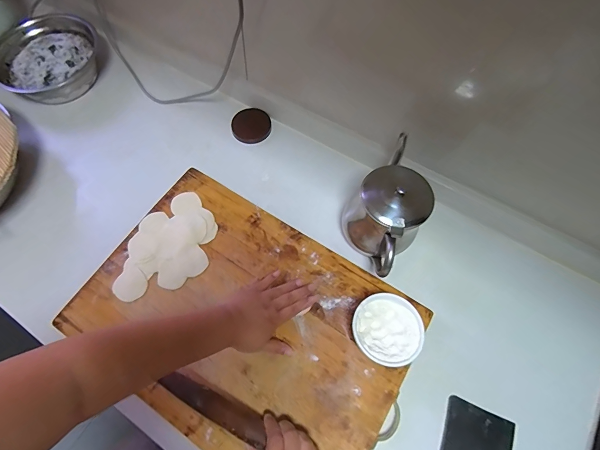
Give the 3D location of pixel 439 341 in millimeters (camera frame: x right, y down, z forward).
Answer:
(221, 188, 573)

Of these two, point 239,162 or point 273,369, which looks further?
point 239,162

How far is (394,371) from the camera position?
52.0 centimetres

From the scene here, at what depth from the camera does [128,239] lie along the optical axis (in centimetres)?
56.3

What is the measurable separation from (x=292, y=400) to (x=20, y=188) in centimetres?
64.7

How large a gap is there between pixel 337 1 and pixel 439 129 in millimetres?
292

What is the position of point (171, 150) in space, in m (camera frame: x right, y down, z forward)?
(-0.266, -0.153, 0.671)

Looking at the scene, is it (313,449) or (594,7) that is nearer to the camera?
(313,449)

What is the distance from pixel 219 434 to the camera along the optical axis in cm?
46.6

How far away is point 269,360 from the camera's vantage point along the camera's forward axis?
510mm

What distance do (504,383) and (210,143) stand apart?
654 millimetres

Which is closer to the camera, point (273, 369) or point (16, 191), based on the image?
point (273, 369)

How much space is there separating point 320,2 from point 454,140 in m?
0.343

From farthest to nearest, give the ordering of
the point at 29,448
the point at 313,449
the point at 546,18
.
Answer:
the point at 546,18 > the point at 313,449 > the point at 29,448

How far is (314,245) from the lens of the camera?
1.940 feet

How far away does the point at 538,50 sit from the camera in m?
0.583

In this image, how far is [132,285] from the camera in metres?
0.530

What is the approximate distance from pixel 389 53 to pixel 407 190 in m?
0.294

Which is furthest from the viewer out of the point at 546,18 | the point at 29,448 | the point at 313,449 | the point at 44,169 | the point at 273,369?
the point at 44,169

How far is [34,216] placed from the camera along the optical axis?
597mm

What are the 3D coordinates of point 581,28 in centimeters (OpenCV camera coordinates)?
(41.5, -29.2, 55.2)

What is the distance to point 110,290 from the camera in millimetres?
527

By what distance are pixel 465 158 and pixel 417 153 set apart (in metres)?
0.084
